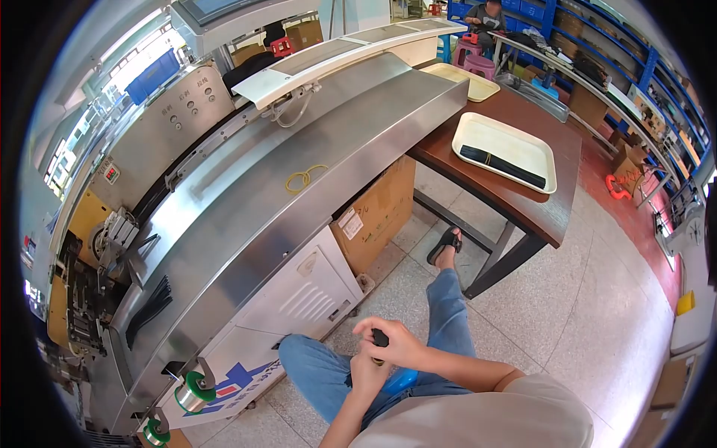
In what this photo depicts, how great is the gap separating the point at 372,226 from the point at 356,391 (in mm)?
635

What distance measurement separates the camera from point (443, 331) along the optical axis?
2.120 ft

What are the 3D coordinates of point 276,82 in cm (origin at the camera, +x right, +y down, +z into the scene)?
(-17.6, -27.7, 32.8)

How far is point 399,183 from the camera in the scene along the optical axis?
0.88 metres

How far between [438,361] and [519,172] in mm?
462

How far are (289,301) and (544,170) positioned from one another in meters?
0.74

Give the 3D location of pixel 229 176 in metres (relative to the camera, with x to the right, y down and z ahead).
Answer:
(-0.308, -0.123, 0.415)

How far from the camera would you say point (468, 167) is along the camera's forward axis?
51.1 centimetres

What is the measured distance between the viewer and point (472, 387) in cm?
31.2

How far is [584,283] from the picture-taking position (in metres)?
1.01

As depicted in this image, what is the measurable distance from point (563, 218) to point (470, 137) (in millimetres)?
321

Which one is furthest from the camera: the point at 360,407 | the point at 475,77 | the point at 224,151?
the point at 475,77

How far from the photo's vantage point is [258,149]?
1.460 feet

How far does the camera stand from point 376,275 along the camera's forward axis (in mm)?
1171

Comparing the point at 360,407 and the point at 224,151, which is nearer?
the point at 360,407

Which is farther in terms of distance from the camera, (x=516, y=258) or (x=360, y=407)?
(x=516, y=258)

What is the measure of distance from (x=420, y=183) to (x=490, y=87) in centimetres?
78.6

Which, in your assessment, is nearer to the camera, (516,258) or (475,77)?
(516,258)

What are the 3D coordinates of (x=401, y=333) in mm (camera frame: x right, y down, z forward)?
(43, 148, 318)

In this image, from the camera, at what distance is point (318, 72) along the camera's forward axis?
1.176 feet

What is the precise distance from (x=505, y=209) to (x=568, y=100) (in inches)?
114.18

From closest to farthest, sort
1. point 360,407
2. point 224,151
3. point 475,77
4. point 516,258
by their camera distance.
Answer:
point 360,407 < point 224,151 < point 516,258 < point 475,77

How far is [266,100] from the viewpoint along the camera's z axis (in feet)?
1.05
